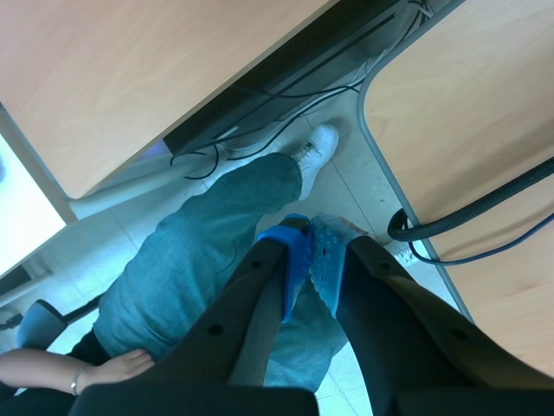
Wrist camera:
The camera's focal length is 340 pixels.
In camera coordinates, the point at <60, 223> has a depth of 53.5 centimetres.
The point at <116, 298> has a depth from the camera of 76.1 centimetres.
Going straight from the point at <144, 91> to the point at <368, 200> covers 86.4 centimetres.
